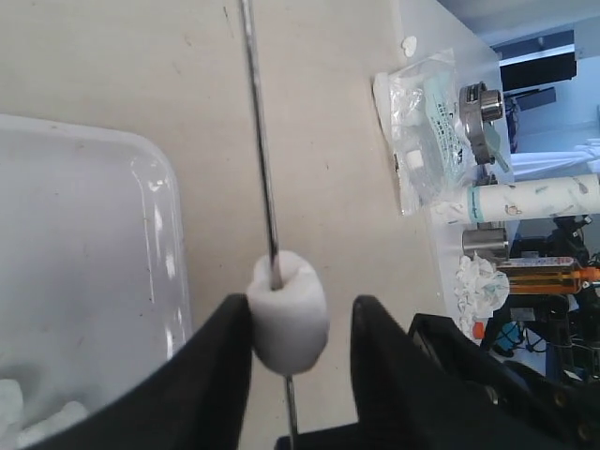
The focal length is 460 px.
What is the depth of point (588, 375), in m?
1.299
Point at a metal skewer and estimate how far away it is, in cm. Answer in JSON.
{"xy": [263, 175], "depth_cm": 37.4}
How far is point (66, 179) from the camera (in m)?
0.224
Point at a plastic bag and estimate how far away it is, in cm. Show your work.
Pixel: (415, 97)
Edge pixels: (411, 66), (441, 198)
Apparent size = √((441 - 411)² + (198 - 66)²) = 135 px
Actual size ≈ 20.9 cm
Depth = focal length · actual size / apparent size = 460 · 20.9 / 135 = 71.2 cm
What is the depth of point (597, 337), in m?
1.258
